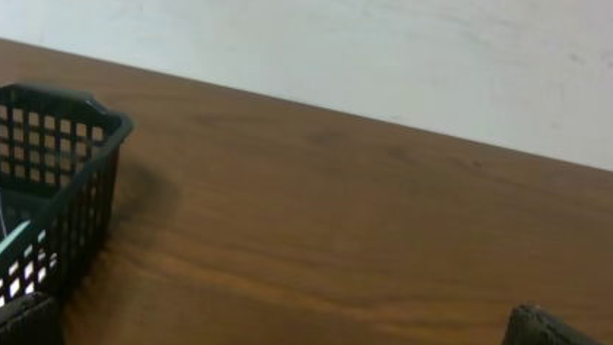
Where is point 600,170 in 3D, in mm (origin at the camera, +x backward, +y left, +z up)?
(-631, -379, 3)

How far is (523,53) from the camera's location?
1.827 feet

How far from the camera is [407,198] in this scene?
1.566 feet

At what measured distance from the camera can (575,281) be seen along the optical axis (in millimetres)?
417

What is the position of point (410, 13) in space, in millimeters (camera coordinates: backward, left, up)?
(-539, -117, 179)

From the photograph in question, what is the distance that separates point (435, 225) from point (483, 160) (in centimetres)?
18.3

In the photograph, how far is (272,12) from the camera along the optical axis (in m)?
0.549

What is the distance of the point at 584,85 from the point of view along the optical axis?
22.50 inches

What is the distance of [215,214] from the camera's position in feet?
1.282

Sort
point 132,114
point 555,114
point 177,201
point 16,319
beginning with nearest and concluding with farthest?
point 16,319, point 177,201, point 132,114, point 555,114

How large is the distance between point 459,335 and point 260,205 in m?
0.187

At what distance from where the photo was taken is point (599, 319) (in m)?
0.381

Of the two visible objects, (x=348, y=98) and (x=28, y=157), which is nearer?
(x=28, y=157)

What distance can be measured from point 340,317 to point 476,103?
373 millimetres

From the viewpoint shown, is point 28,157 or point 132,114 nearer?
point 28,157

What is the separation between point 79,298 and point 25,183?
116mm

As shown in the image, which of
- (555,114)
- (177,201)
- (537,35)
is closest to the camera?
(177,201)

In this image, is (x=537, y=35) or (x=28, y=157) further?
(x=537, y=35)

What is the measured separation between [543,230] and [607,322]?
0.114m

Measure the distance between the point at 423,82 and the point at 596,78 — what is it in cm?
19.6

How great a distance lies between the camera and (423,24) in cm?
54.5

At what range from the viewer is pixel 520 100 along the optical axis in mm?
587

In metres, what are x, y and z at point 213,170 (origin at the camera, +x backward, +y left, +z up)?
(-0.446, 0.088, 0.002)
